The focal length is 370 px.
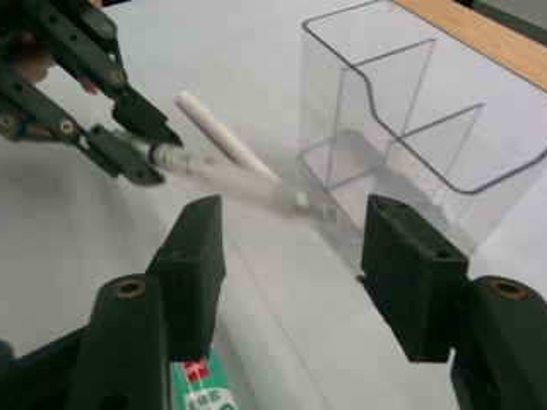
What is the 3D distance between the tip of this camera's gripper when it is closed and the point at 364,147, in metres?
0.098

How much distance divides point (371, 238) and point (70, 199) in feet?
0.781

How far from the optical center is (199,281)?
0.072 meters

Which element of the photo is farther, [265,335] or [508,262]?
[508,262]

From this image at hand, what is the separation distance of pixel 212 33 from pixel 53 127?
11.32 inches

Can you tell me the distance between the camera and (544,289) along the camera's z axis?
21.4cm

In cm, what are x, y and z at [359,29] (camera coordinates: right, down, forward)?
(5.1, -10.4, 22.1)

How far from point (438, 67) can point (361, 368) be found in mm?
165

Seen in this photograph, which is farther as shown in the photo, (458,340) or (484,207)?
(484,207)

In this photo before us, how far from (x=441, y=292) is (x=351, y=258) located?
0.158 metres

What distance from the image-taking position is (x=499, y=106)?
0.183 meters

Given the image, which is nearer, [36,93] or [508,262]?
[36,93]

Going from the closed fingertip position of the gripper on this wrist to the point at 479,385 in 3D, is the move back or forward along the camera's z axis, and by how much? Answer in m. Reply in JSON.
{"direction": "back", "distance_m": 0.049}

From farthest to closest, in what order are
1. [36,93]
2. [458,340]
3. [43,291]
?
[43,291]
[36,93]
[458,340]

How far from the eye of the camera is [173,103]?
32.5cm

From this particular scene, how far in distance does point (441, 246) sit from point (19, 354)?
0.726 feet

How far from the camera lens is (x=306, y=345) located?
7.75 inches

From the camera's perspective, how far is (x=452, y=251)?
73mm

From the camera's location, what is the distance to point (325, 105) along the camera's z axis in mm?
214

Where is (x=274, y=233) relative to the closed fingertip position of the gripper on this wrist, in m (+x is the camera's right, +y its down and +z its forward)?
(-0.005, 0.012, 0.128)

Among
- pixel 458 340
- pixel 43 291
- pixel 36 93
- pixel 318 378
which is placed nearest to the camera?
pixel 458 340

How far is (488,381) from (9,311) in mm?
242

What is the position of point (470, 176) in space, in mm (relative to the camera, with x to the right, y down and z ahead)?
(113, -16, 216)

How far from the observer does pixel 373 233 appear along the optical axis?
0.094 m

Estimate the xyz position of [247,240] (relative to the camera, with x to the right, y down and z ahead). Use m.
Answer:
(-0.017, 0.022, 0.238)

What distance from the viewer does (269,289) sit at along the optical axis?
21.7cm

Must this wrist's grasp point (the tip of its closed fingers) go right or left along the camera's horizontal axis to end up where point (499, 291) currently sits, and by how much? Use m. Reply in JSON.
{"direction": "right", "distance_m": 0.035}
